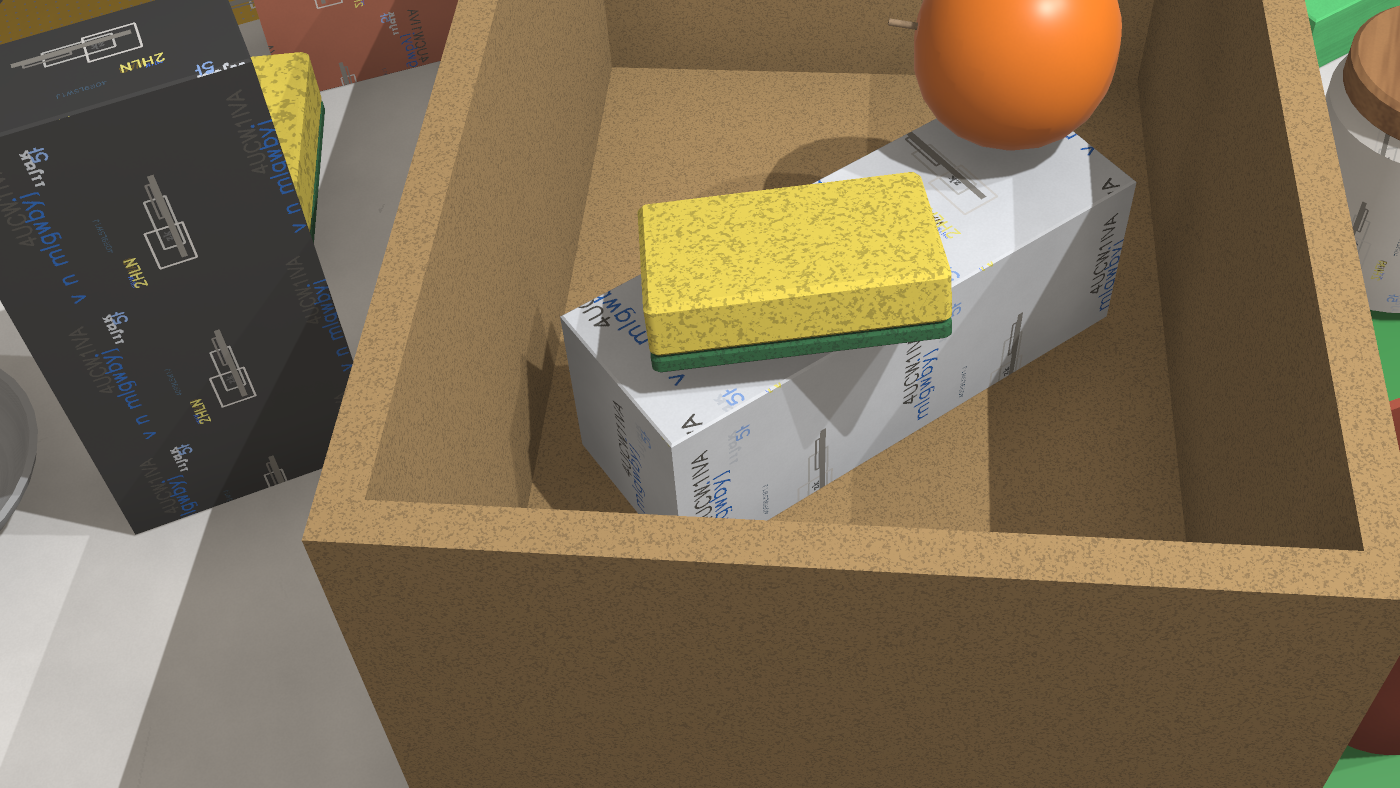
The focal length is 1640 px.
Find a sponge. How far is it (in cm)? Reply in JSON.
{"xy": [792, 272], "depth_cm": 51.1}
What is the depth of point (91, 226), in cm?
49.3
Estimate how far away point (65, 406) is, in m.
0.54
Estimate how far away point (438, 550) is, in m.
0.39
